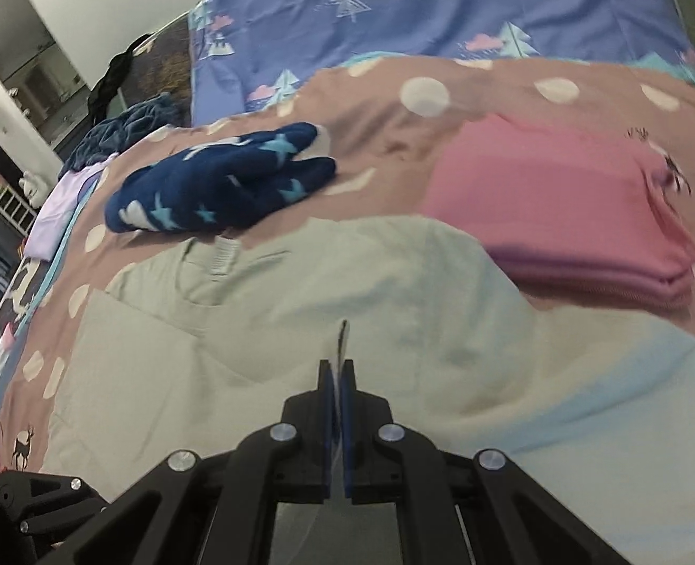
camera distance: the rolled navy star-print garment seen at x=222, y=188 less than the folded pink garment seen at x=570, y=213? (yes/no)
no
